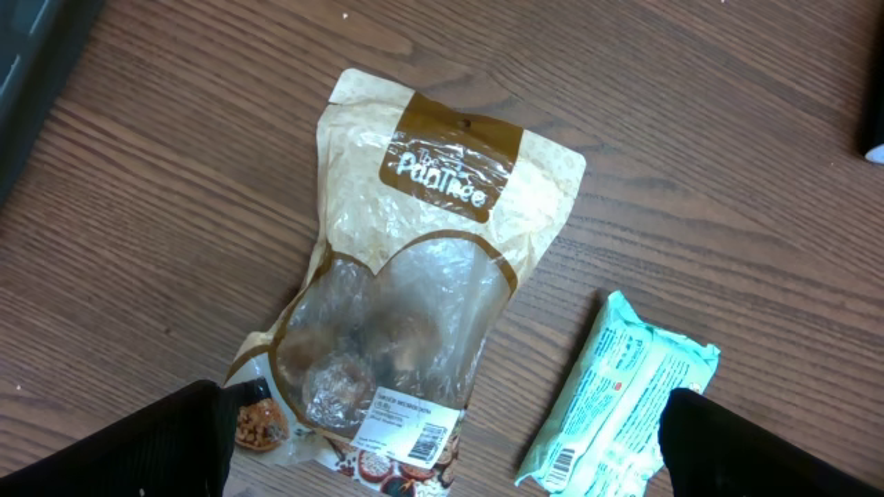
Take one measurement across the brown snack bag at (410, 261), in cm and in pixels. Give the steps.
Physical size ≈ 20.9 cm
Edges: (336, 469), (463, 114)
Apparent size = √((463 - 336)² + (469 - 114)²) = 377 px
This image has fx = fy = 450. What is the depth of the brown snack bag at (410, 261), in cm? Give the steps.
Depth = focal length · physical size / apparent size = 450 · 20.9 / 377 = 24.9 cm
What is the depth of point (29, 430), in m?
0.256
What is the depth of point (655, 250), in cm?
28.4
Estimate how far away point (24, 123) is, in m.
0.240
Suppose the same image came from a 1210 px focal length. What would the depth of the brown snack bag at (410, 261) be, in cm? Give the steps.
Depth = focal length · physical size / apparent size = 1210 · 20.9 / 377 = 67.1 cm
